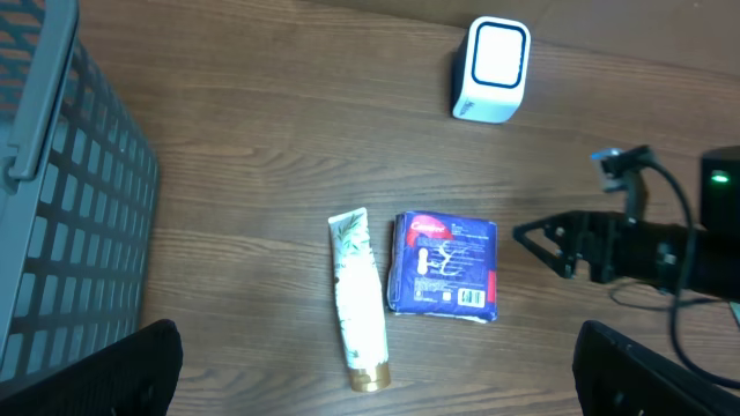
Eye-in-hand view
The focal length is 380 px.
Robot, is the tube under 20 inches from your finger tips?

yes

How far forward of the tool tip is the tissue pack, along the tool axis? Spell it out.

twelve inches

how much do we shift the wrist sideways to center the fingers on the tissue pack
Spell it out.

three inches right

